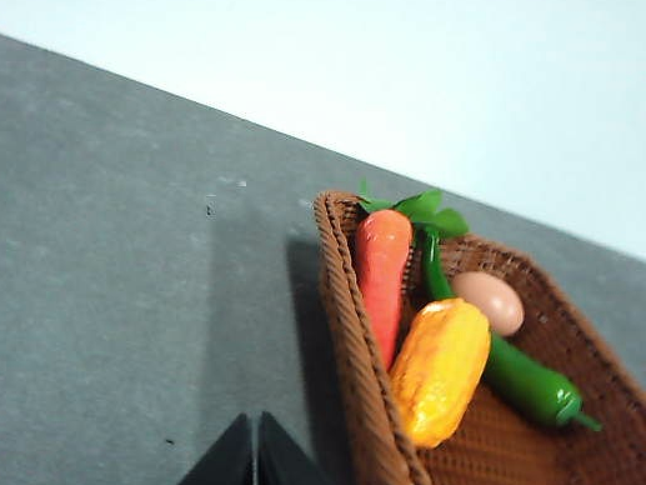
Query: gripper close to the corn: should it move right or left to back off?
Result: left
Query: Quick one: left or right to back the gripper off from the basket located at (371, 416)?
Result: left
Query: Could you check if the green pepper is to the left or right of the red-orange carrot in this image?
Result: right
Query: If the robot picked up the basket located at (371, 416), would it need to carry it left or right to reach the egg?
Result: right
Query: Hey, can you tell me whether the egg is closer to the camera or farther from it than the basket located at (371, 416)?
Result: farther
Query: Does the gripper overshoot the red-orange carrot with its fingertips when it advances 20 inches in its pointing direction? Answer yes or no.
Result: yes
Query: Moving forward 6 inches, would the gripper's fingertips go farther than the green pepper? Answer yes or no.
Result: no
